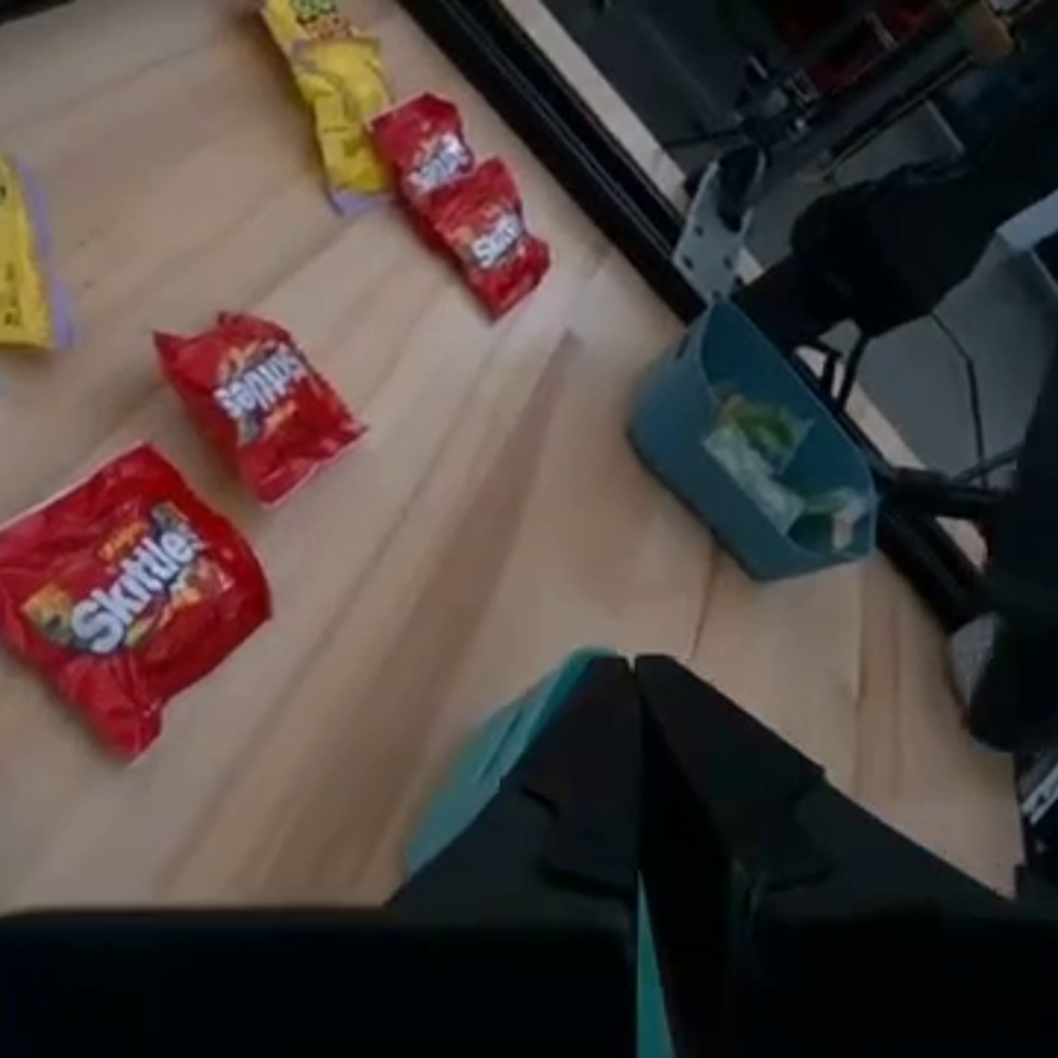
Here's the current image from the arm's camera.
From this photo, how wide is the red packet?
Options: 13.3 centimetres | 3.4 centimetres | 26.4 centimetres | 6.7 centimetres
6.7 centimetres
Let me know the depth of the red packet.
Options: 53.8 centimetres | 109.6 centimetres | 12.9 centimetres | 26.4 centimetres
26.4 centimetres
